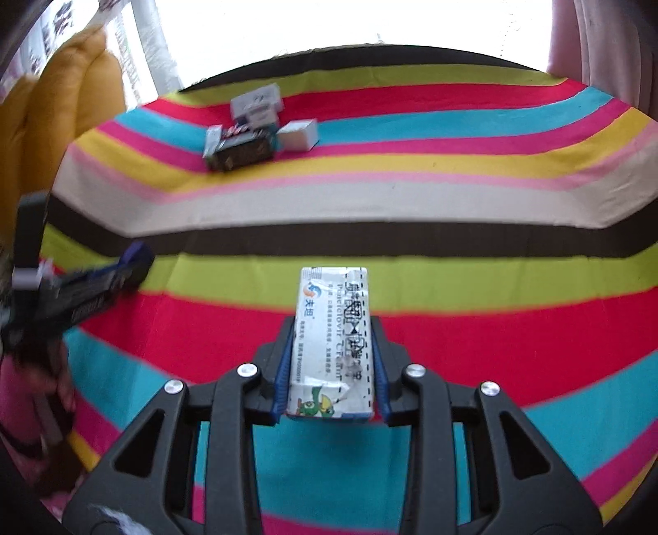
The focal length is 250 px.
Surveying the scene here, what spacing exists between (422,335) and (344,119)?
36.6 cm

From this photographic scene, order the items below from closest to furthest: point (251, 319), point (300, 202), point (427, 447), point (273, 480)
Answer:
1. point (427, 447)
2. point (273, 480)
3. point (251, 319)
4. point (300, 202)

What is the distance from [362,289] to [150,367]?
0.182m

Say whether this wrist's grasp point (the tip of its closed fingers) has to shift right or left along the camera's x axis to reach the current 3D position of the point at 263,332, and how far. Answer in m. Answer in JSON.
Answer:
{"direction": "left", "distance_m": 0.047}

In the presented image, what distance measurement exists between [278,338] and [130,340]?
190 millimetres

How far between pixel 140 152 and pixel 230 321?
36.0 cm

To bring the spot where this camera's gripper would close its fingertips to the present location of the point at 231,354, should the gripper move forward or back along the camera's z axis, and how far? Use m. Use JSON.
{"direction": "forward", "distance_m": 0.033}

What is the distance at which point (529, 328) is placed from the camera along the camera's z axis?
5.29 inches

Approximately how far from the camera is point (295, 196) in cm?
27.4

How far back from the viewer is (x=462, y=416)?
6.6cm

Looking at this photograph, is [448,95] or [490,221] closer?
[490,221]

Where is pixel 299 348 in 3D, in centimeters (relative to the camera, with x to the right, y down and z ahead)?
(-1.3, 3.3, 10.2)

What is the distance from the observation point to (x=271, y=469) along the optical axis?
108 millimetres

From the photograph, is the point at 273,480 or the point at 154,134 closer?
the point at 273,480

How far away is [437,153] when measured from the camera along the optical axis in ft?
0.931

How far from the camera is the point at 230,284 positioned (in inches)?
8.08

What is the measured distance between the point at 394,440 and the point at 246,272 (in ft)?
0.564

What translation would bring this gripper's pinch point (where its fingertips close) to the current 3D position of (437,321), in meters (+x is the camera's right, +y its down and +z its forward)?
(0.071, -0.002, 0.026)

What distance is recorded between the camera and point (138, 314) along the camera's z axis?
199 millimetres

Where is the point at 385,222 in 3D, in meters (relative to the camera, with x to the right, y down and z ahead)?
(0.051, -0.044, 0.226)

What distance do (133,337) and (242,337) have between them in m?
0.125

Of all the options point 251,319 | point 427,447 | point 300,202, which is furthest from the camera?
point 300,202

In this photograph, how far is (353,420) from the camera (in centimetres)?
8.6

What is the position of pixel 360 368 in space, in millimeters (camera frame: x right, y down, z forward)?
(12, 39, 95)

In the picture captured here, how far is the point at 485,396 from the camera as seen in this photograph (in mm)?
63

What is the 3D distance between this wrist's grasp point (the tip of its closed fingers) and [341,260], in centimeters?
8.7

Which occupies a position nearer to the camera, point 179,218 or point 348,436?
point 348,436
